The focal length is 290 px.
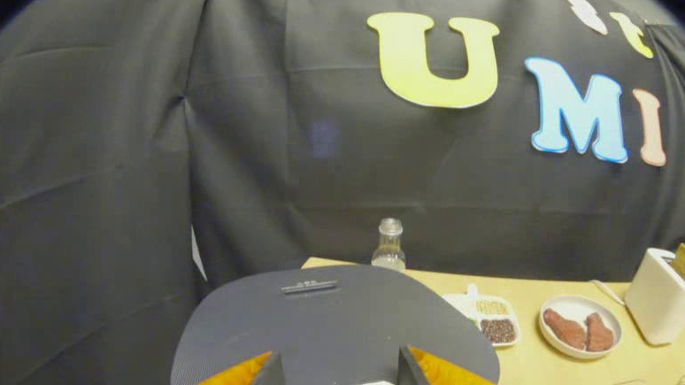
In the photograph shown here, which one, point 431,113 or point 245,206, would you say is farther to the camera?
point 245,206

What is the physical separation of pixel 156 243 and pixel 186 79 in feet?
1.81

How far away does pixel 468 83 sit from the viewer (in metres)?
0.60

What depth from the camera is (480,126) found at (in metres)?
0.62

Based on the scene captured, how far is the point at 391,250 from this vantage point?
1.569 ft

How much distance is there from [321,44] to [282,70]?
0.13 m

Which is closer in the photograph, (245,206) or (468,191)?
(468,191)

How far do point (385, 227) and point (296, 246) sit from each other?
0.38m

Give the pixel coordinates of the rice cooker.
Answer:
(324, 346)

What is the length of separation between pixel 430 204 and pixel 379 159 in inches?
7.08

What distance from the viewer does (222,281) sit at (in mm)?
876

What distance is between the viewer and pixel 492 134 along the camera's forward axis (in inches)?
24.19

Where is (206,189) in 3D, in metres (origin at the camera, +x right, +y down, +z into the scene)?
(-0.405, -0.018, 0.779)

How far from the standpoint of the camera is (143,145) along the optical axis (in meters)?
0.60

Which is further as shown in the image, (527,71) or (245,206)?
(245,206)

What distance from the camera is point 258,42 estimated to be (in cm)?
67.6

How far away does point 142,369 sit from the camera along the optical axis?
0.49 metres

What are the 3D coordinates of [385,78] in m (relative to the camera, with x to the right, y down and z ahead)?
(0.103, -0.319, 0.635)
